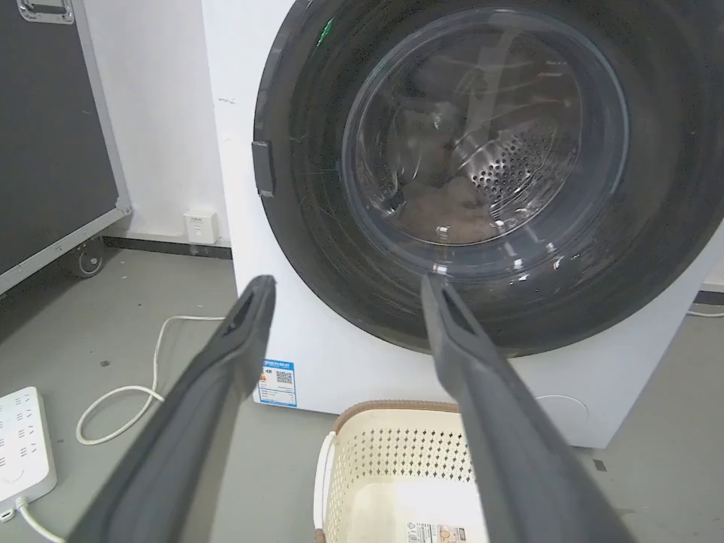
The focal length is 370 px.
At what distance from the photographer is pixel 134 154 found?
1058 millimetres

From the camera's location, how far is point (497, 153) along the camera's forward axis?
442 millimetres

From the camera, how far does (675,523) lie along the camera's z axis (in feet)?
1.784

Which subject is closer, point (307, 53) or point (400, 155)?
point (307, 53)

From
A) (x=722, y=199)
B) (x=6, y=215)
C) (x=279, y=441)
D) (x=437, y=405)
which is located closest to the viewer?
(x=722, y=199)

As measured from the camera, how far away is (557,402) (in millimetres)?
572

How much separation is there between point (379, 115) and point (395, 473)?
52.2 centimetres

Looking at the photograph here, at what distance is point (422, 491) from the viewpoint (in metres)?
0.570

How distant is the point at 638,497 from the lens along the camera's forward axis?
22.76 inches

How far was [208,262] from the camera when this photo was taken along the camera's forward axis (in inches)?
45.99

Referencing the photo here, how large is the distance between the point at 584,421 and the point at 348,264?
45.8cm

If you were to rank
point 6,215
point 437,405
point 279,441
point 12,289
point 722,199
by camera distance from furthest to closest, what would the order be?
point 12,289 → point 6,215 → point 279,441 → point 437,405 → point 722,199

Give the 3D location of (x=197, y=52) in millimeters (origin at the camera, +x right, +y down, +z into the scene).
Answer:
(-416, -554, 895)

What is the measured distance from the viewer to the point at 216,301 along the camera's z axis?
0.993 metres

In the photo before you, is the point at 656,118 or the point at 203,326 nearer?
the point at 656,118

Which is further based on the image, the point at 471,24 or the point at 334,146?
the point at 334,146

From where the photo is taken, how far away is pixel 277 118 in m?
0.386

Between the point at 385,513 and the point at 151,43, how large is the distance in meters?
1.159

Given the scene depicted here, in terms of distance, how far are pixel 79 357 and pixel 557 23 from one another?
3.371ft

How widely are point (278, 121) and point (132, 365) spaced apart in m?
0.672

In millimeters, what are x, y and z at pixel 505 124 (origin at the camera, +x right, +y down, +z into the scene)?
(166, -170, 422)

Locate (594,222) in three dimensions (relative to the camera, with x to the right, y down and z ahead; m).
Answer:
(0.267, -0.056, 0.423)

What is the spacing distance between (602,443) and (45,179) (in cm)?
127.0
